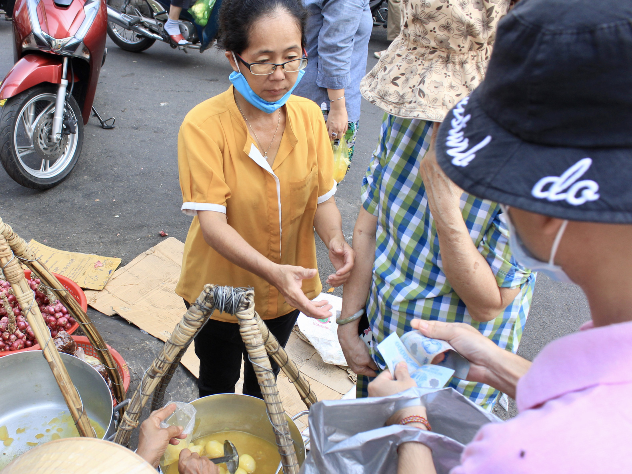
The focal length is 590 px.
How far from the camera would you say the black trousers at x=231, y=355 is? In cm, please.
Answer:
148.9 centimetres.
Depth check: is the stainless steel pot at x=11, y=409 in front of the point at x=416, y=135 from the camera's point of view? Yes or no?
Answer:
No.
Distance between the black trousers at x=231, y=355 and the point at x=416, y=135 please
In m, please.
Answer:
0.711 metres.
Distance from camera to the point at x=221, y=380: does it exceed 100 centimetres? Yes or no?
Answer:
Yes.
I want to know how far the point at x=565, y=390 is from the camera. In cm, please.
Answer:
60.7 centimetres.
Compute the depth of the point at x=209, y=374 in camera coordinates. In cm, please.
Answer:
153.2 centimetres.
